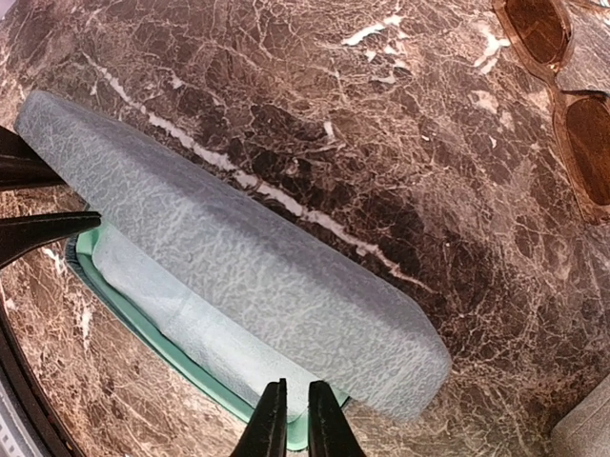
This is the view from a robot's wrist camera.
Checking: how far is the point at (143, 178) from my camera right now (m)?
about 0.073 meters

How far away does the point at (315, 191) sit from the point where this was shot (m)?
about 0.148 meters

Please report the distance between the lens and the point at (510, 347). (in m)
about 0.124 meters

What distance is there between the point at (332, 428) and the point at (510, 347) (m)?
about 0.110 meters

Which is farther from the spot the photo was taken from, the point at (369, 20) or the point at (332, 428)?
the point at (369, 20)

